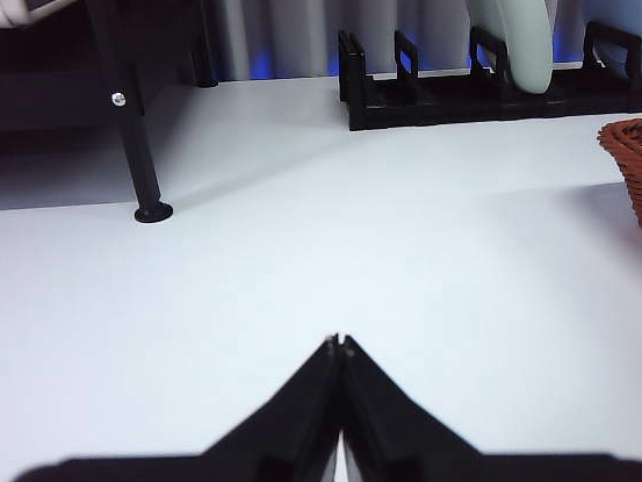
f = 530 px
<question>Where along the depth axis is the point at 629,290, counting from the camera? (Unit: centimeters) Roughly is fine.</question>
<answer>About 31 centimetres.</answer>
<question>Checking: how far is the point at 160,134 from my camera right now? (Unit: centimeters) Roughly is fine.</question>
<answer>About 57 centimetres.</answer>
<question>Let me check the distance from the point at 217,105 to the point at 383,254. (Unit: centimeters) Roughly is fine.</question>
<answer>About 37 centimetres.</answer>
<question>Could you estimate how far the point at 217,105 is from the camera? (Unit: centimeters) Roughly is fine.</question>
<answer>About 64 centimetres.</answer>
